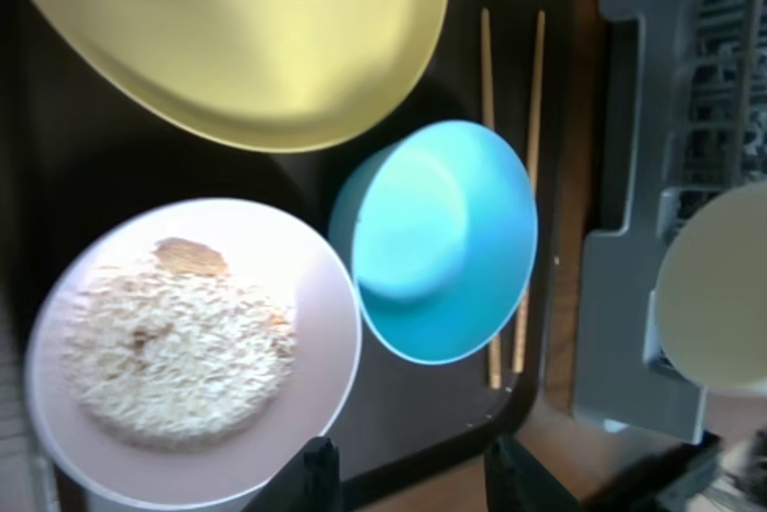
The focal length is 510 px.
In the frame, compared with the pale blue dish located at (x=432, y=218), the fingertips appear lower.
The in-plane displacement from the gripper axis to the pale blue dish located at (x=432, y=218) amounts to 0.015 m right and 0.024 m down.
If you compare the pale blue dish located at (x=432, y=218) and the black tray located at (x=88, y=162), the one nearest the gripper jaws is the black tray.
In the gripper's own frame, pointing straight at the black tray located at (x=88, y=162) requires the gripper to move up.
